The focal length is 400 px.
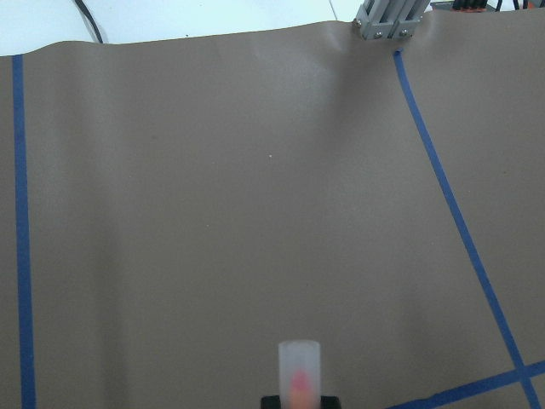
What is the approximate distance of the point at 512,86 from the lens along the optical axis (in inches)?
18.24

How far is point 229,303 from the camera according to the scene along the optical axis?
0.340 m

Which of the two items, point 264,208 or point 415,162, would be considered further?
point 415,162

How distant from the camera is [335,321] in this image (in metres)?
0.346

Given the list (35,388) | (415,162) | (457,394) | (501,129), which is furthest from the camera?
(501,129)

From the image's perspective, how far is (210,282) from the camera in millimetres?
344

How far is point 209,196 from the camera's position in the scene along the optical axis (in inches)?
14.61

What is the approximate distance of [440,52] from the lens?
46.6 cm

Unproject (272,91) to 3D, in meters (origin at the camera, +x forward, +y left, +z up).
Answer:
(0.419, 0.000, 0.121)

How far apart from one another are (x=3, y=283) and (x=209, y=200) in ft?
0.595

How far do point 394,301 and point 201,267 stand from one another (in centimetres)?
17.7

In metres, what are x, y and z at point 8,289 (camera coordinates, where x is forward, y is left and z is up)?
(0.322, 0.216, -0.068)

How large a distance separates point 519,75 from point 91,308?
1.722 ft

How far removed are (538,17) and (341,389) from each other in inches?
20.65

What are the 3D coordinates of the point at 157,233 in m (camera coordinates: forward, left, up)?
(0.353, 0.103, -0.024)

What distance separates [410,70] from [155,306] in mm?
370

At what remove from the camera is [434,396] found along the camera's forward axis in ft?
1.097

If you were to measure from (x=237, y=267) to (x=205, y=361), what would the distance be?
0.081 metres

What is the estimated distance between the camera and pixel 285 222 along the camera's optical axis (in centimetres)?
37.1

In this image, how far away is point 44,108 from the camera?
1.246 ft

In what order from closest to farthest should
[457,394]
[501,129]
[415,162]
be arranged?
[457,394] → [415,162] → [501,129]

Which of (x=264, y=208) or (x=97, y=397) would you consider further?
(x=264, y=208)

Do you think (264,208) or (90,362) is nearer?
(90,362)
